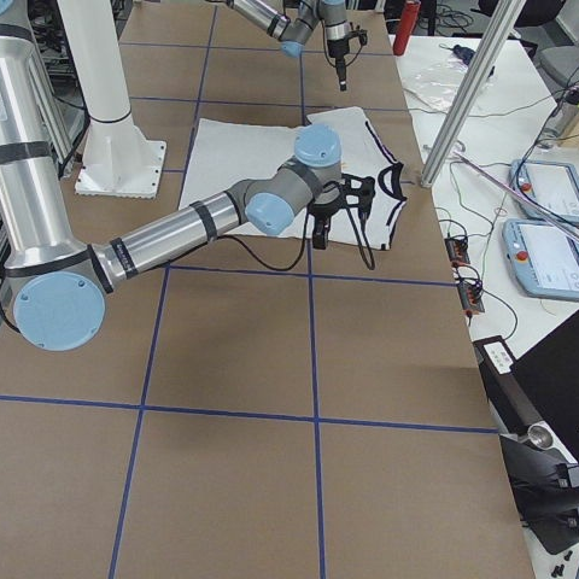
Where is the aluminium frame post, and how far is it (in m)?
(507, 19), 1.012 m
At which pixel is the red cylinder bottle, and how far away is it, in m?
(409, 18), 1.975 m
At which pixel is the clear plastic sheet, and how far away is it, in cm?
(437, 87), 195.8 cm
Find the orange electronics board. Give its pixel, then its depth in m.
(458, 252), 1.380 m
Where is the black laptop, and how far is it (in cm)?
(566, 376), 87.8 cm
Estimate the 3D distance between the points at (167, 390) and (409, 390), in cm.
57.0
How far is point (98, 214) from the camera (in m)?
1.376
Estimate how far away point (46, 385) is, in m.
1.055
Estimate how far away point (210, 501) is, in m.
0.912
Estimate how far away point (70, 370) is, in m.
1.075
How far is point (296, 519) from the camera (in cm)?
89.2
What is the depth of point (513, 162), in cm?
163.6
